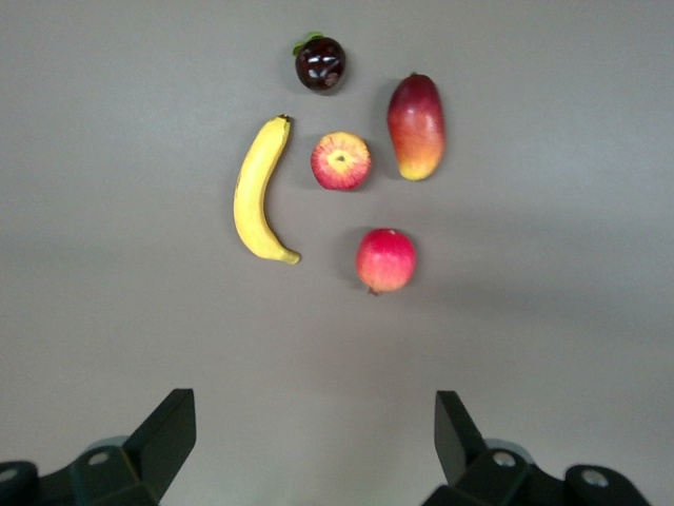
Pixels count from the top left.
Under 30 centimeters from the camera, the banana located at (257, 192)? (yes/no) no
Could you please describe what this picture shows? The picture shows several pieces of fruit or fruit-like items, including a banana, spread out on a plain grey surface, with two black gripper fingers visible at the bottom edge.
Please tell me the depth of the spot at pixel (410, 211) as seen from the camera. 55.1 centimeters
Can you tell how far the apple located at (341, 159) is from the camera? 47.8 centimeters
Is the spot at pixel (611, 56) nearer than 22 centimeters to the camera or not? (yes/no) no
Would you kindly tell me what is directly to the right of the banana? A round red and yellow fruit that looks like an apple is directly to the right of the banana.
